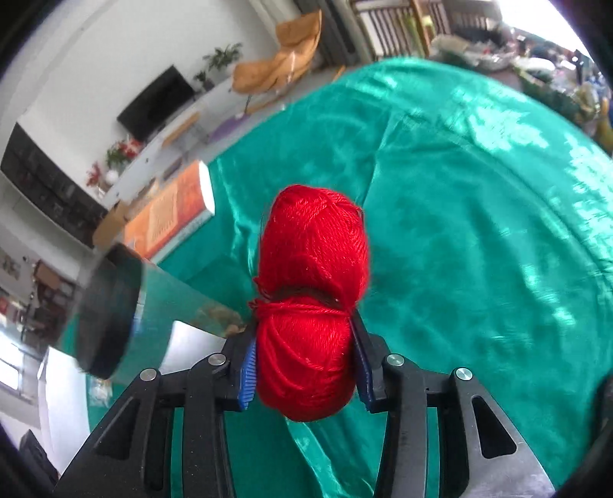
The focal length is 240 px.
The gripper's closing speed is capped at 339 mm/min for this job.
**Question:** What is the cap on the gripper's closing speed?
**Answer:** The closing speed is capped at 339 mm/min.

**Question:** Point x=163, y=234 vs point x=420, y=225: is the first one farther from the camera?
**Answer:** Yes

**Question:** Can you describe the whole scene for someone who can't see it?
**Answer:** A dark gripper holds a bundle of red yarn above a shiny green covering. A clear container with a dark rim and an orange book are nearby. Behind them is a bright room with a tan chair, a dark screen and some plants.

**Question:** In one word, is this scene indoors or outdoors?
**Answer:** Indoors

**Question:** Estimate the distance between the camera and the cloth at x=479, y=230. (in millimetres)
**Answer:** 138 millimeters

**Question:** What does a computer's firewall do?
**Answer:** Filters network traffic

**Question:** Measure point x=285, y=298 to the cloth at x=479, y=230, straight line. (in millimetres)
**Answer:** 146 millimeters

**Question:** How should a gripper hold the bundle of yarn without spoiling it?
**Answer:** Squeeze it gently around the middle and avoid snagging any loose strands.

